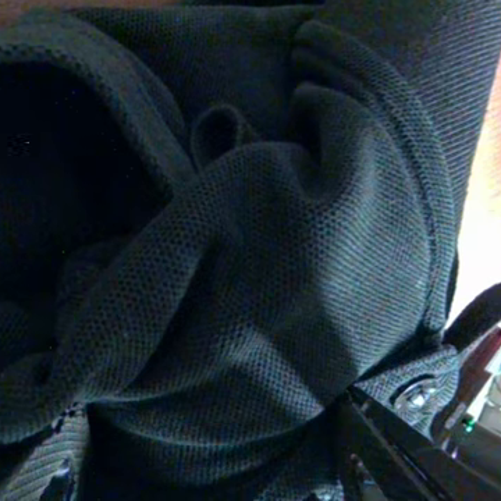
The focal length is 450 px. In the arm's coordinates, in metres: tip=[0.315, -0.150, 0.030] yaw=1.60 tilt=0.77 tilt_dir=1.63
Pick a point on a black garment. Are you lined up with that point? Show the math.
Black garment: pixel (242, 245)
Where the gripper would land if lowered straight down: (206, 411)
Offset right in the image ≈ 0.002 m
Offset up in the image ≈ 0.040 m
Image right, in the arm's axes = (cos(yaw), sin(yaw)) = (cos(1.60), sin(1.60)) = (-0.029, 1.000)
Image up, in the arm's axes = (-sin(yaw), cos(yaw)) = (-1.000, -0.029)
Move = offset right × image right + offset up × image up = 0.002 × (-0.029, 1.000) + 0.040 × (-1.000, -0.029) = (-0.040, 0.001) m
Goal = tip + move = (0.315, -0.150) + (-0.040, 0.001) = (0.275, -0.149) m
Length of the move = √((-0.040)² + 0.001²) = 0.040 m
Lined up (within 0.02 m)? 0.040 ≥ 0.02, so no
